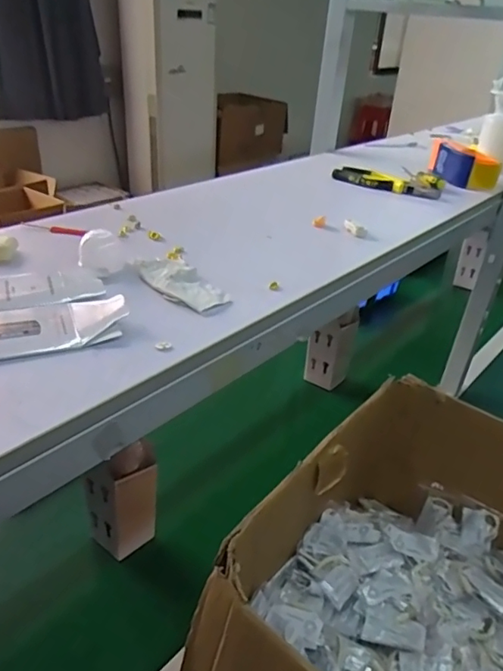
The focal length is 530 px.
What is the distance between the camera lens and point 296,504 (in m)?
0.652

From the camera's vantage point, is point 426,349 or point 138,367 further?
point 426,349

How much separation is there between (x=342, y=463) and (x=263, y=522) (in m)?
0.162

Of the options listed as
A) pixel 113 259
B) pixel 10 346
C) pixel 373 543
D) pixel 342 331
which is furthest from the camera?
pixel 342 331

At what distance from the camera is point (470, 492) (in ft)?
2.614

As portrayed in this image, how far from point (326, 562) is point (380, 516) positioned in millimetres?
117

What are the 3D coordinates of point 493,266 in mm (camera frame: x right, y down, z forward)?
(499, -140, 1109)

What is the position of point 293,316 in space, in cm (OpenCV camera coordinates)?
(4.6, -2.1, 58.5)

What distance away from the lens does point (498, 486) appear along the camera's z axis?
77.8cm

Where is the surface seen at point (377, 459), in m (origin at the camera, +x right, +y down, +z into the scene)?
(0.207, 0.204, 0.871)

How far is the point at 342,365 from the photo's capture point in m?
1.252

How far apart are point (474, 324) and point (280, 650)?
91.3 cm

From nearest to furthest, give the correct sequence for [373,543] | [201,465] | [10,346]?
[10,346] → [373,543] → [201,465]

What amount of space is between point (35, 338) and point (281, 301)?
25.1 cm

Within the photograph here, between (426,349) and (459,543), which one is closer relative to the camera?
(459,543)

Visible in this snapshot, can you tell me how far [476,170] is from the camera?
3.394 feet

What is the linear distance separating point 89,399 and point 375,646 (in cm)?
48.4

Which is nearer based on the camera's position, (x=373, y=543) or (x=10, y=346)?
(x=10, y=346)

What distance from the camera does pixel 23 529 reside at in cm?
82.9

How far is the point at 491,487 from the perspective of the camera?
0.783 m

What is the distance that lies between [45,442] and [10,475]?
0.031m

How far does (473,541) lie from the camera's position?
792 mm

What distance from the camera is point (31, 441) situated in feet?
1.208
